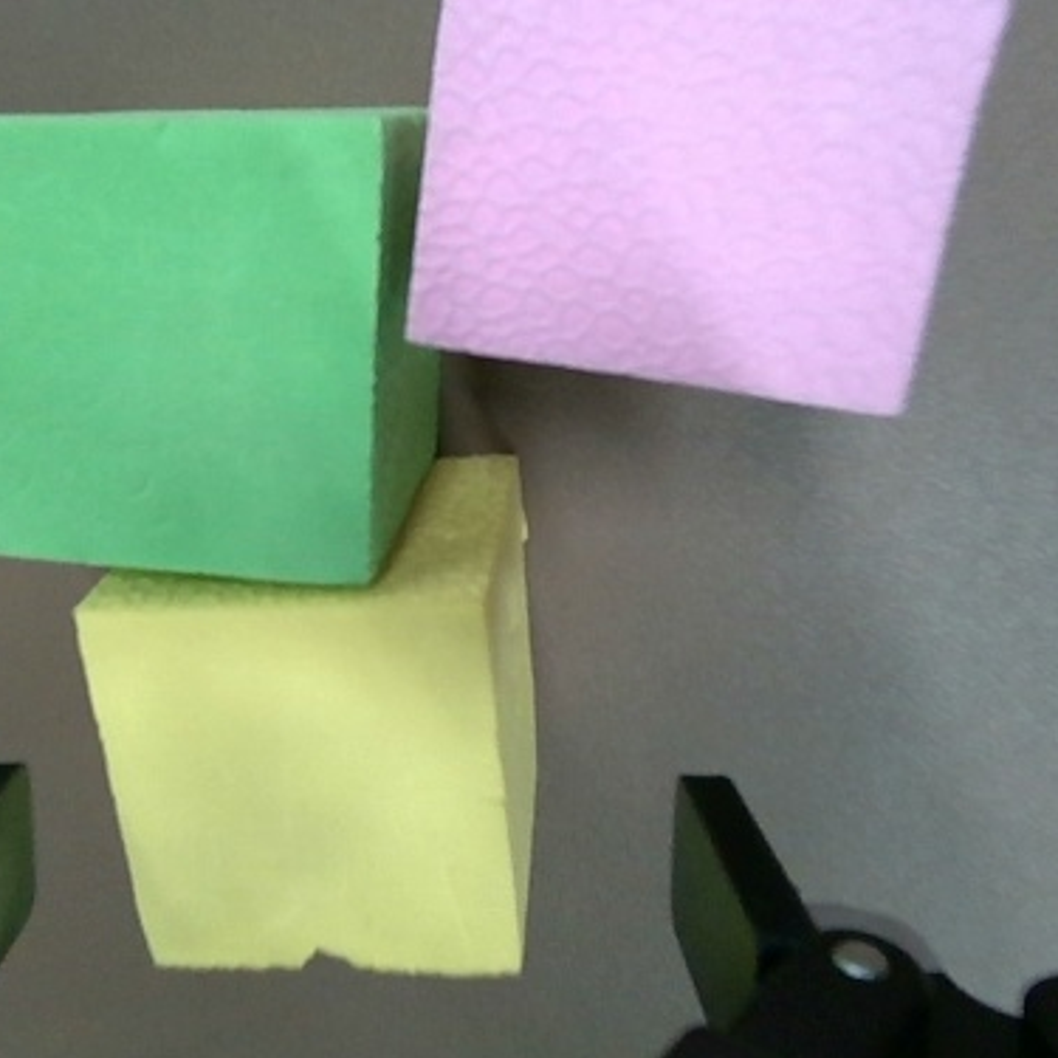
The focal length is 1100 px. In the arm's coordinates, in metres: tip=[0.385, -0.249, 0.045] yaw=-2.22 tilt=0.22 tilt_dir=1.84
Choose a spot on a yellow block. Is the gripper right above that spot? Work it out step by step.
Yellow block: at (317, 757)
Going straight down, the gripper lands at: (355, 828)
Offset right in the picture ~ -0.002 m
Offset up in the picture ~ 0.019 m
Picture right, in the arm's axes = (cos(yaw), sin(yaw)) = (cos(-2.22), sin(-2.22)) = (-0.605, -0.797)
Picture up, in the arm's axes = (-sin(yaw), cos(yaw)) = (0.797, -0.605)
Move = offset right * picture right + offset up * picture up = -0.002 * (-0.605, -0.797) + 0.019 * (0.797, -0.605) = (0.016, -0.010) m
Target = tip + move = (0.385, -0.249) + (0.016, -0.010) = (0.401, -0.259) m
Length of the move = sqrt(0.016**2 + (-0.010)**2) = 0.019 m
Lined up (within 0.02 m)? 0.019 < 0.02, so yes
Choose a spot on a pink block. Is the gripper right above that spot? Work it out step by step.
Pink block: at (712, 108)
Going straight down, the gripper lands at: (355, 828)
Offset right in the picture ~ 0.047 m
Offset up in the picture ~ 0.103 m
Picture right, in the arm's axes = (cos(yaw), sin(yaw)) = (cos(-2.22), sin(-2.22)) = (-0.605, -0.797)
Picture up, in the arm's axes = (-sin(yaw), cos(yaw)) = (0.797, -0.605)
Move = offset right * picture right + offset up * picture up = 0.047 * (-0.605, -0.797) + 0.103 * (0.797, -0.605) = (0.054, -0.100) m
Target = tip + move = (0.385, -0.249) + (0.054, -0.100) = (0.439, -0.349) m
Length of the move = sqrt(0.054**2 + (-0.100)**2) = 0.114 m
Lined up (within 0.02 m)? 0.114 >= 0.02, so no
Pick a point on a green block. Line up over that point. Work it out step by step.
Green block: at (176, 348)
Going straight down, the gripper lands at: (355, 828)
Offset right in the picture ~ -0.019 m
Offset up in the picture ~ 0.075 m
Picture right, in the arm's axes = (cos(yaw), sin(yaw)) = (cos(-2.22), sin(-2.22)) = (-0.605, -0.797)
Picture up, in the arm's axes = (-sin(yaw), cos(yaw)) = (0.797, -0.605)
Move = offset right * picture right + offset up * picture up = -0.019 * (-0.605, -0.797) + 0.075 * (0.797, -0.605) = (0.071, -0.030) m
Target = tip + move = (0.385, -0.249) + (0.071, -0.030) = (0.456, -0.279) m
Length of the move = sqrt(0.071**2 + (-0.030)**2) = 0.077 m
Lined up before moving (within 0.02 m)? 0.077 >= 0.02, so no
